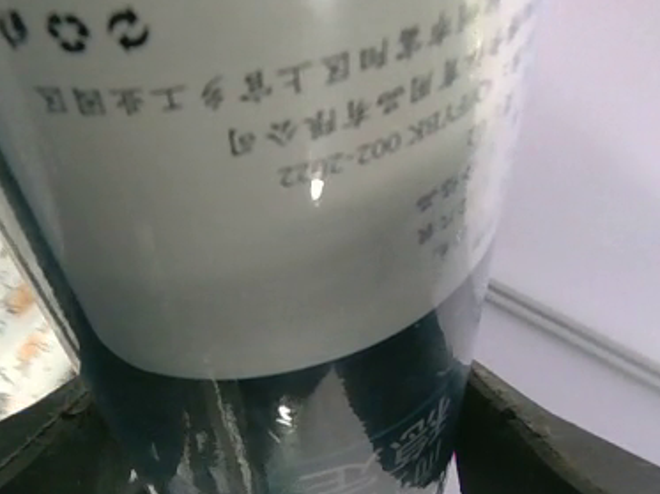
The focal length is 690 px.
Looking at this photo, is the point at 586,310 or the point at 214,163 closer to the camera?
the point at 214,163

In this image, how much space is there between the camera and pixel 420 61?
66mm

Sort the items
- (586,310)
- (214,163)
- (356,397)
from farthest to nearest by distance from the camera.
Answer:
(586,310) > (356,397) > (214,163)

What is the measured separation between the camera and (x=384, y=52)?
64 mm

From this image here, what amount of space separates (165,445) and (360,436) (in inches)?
1.14

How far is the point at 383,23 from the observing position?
62mm

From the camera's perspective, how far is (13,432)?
93 mm

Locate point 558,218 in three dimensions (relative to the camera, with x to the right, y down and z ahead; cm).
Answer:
(29.4, -3.6, 90.7)

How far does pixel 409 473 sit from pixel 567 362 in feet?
3.246

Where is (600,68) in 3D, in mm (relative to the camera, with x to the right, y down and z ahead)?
(274, -180, 717)

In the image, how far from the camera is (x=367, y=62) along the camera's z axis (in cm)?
6.3

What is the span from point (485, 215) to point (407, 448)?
0.137 ft

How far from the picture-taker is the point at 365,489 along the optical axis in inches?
4.37

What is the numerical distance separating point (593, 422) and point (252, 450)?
0.990m

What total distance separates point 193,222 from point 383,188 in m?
0.020

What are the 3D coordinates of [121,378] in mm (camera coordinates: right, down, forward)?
(-29, 18, 93)

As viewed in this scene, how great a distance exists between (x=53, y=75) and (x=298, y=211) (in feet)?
0.087

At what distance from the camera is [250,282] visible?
0.076 metres

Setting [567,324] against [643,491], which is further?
[567,324]

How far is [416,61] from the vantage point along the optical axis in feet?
0.217

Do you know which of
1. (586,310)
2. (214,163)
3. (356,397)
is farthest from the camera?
(586,310)

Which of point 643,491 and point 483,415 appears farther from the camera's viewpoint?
point 483,415

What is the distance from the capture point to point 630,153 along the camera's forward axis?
30.27 inches
